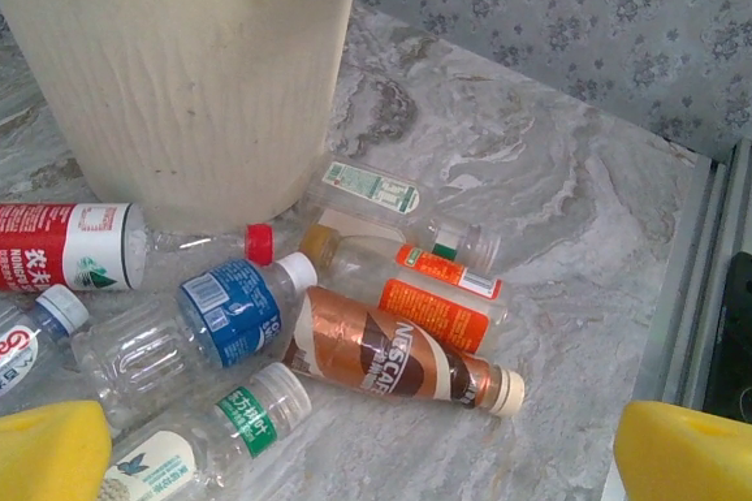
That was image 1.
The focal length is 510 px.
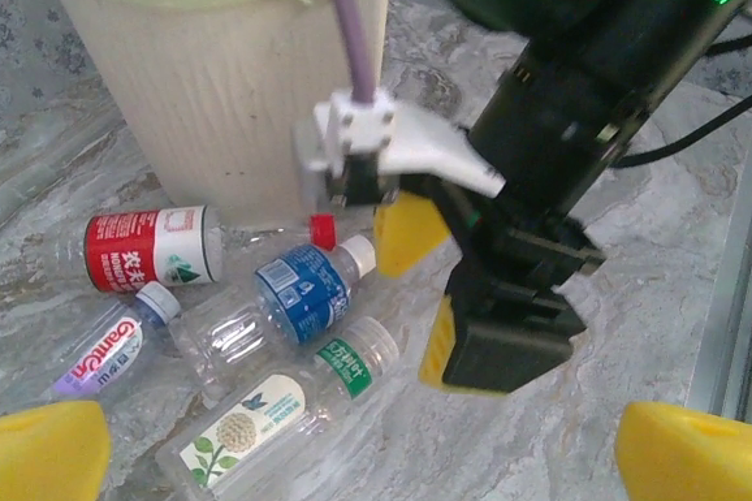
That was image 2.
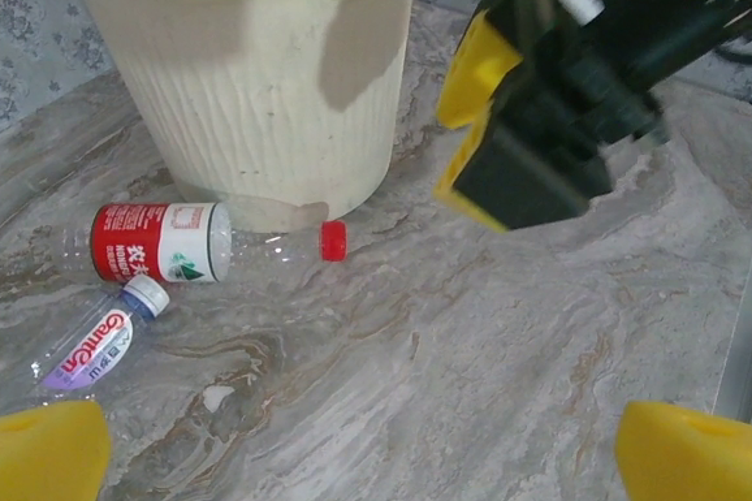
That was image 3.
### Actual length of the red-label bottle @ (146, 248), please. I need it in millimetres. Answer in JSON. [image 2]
{"answer_mm": 101}

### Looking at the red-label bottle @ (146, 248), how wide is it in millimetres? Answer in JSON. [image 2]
{"answer_mm": 56}

